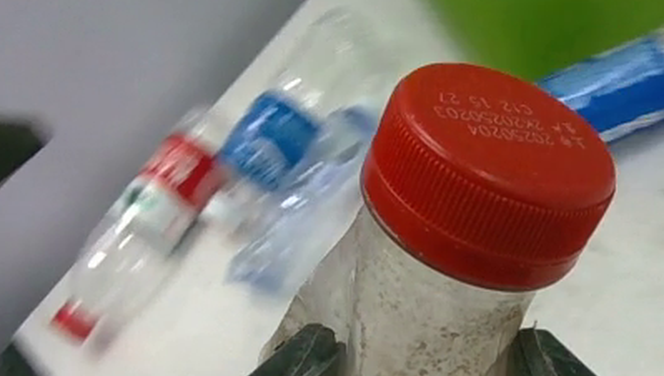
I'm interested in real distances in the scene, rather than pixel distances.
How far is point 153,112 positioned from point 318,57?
0.248m

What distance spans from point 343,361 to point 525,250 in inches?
1.66

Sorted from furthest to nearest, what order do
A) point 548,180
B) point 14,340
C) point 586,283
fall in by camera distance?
point 14,340 → point 586,283 → point 548,180

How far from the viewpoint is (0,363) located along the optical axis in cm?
72.7

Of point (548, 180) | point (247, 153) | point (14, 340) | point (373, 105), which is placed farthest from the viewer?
point (14, 340)

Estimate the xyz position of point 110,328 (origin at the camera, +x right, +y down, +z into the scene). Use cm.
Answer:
(-18.9, 12.3, 65.1)

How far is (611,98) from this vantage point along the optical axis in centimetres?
42.4

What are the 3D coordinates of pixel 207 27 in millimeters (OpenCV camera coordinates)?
(-130, -171, 823)

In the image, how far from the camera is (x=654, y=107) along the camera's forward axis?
0.422 metres

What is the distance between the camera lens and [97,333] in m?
0.658

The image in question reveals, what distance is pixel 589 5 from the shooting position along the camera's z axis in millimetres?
484

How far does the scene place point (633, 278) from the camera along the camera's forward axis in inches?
15.44

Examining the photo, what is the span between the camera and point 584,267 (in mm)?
415

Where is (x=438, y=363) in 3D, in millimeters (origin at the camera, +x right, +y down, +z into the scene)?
(18, 30, 120)

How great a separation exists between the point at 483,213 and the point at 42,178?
723 millimetres

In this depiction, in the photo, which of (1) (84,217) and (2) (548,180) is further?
(1) (84,217)

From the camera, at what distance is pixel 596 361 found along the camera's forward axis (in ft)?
1.223

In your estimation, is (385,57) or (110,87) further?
(110,87)

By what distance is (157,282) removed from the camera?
25.67 inches

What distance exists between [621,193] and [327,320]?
0.346m

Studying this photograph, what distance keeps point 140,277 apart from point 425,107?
571mm

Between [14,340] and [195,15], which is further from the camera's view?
[195,15]

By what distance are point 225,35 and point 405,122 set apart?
0.755 m
